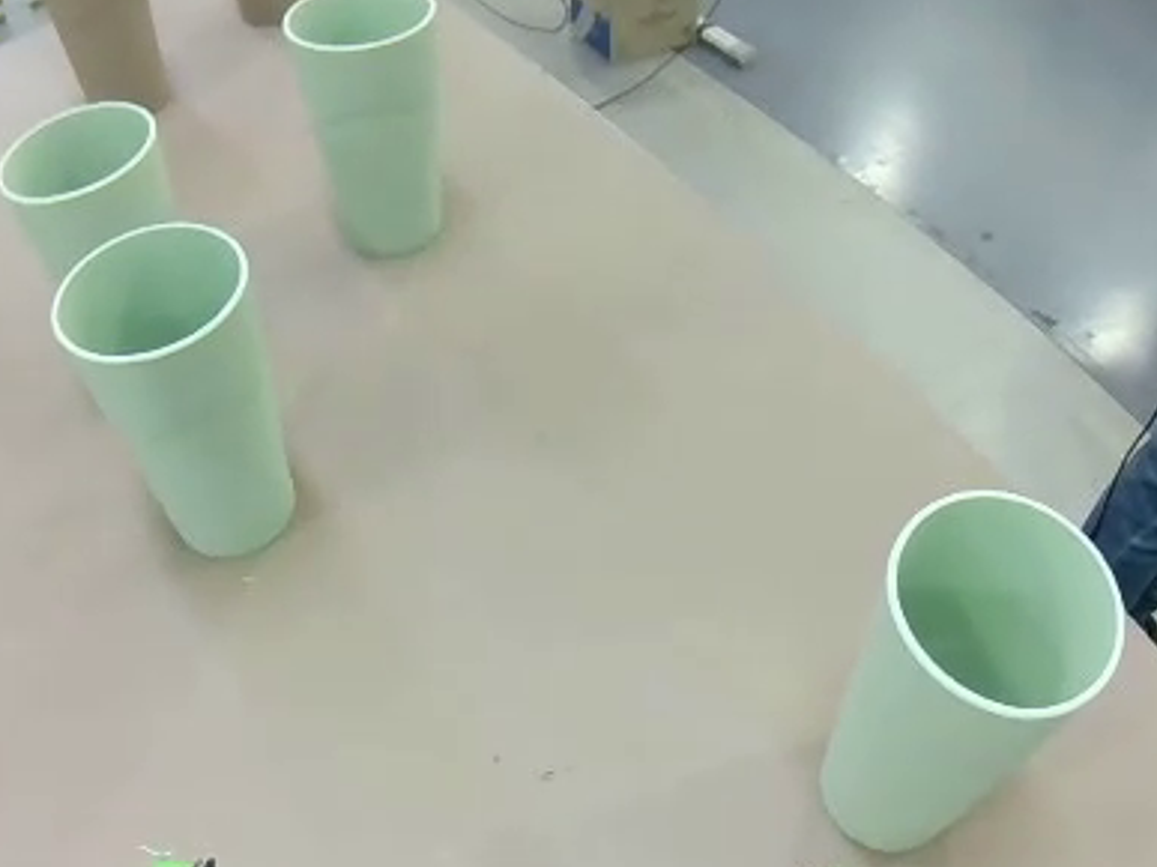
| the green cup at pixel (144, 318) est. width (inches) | 3 |
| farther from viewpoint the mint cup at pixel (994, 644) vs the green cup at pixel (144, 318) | green cup |
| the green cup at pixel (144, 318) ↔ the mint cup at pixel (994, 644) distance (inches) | 16 |
